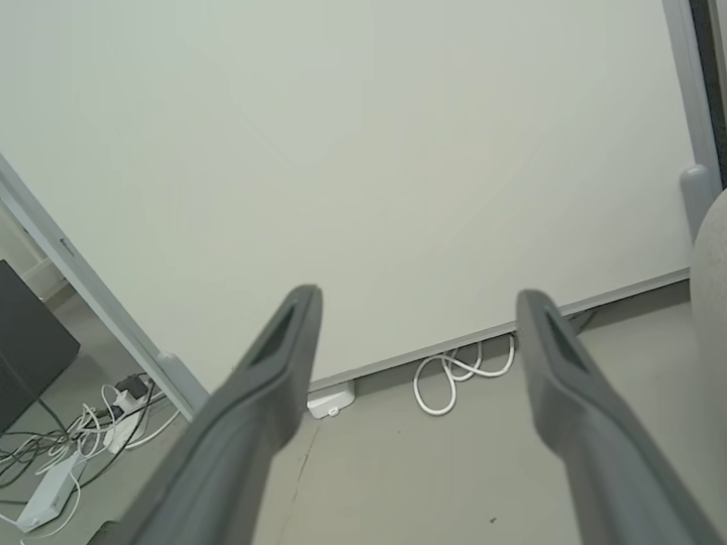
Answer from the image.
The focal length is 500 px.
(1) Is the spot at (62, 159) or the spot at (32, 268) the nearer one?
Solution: the spot at (62, 159)
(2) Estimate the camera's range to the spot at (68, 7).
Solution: ~69.3 cm
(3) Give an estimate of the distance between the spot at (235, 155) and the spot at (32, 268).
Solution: ~244.0 cm
